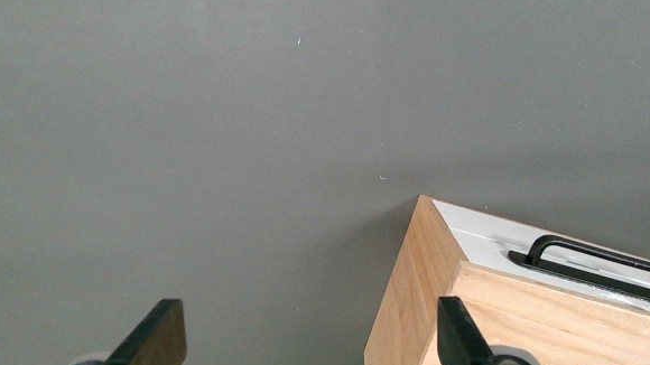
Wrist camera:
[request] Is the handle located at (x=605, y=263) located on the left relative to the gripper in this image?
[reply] No
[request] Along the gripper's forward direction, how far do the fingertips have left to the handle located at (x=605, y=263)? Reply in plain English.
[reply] 28.9 centimeters forward.
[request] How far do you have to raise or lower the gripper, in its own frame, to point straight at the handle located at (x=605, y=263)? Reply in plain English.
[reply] It's 7.1 centimeters down in the gripper's frame.
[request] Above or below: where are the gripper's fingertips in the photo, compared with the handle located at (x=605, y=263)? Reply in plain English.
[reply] In the photo, the gripper's fingertips are below the handle located at (x=605, y=263).
